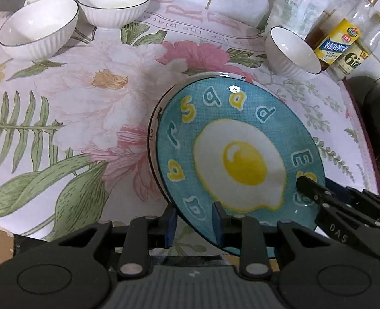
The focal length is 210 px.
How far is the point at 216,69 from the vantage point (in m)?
0.307

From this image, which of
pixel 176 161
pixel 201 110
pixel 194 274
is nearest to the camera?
pixel 194 274

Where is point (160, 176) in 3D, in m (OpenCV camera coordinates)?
(-0.022, 0.016, 0.157)

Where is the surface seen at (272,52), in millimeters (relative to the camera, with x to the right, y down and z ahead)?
(140, -173, 313)

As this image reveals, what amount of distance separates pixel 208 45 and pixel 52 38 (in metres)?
0.244

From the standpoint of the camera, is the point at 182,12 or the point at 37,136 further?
the point at 182,12

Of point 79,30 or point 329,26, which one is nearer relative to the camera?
point 79,30

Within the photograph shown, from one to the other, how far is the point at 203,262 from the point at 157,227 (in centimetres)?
12.7

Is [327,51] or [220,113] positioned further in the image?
[327,51]

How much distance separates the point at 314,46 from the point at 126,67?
42.9 cm

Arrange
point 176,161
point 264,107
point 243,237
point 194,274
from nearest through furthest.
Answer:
point 194,274 → point 243,237 → point 176,161 → point 264,107

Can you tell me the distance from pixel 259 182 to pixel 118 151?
0.150 meters

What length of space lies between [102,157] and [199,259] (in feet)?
0.468

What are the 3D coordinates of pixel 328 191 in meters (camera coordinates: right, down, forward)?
(0.131, 0.035, 0.171)

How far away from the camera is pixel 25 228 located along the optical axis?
0.508 ft

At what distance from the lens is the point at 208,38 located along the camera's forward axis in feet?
1.104

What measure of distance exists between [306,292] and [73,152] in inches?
8.76

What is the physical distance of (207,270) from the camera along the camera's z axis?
0.196ft

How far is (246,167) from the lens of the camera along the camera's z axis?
214mm

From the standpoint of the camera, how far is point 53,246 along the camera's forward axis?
6.3cm

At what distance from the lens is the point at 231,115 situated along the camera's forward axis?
0.767 feet

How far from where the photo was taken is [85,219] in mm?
180

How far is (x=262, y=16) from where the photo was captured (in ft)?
1.277
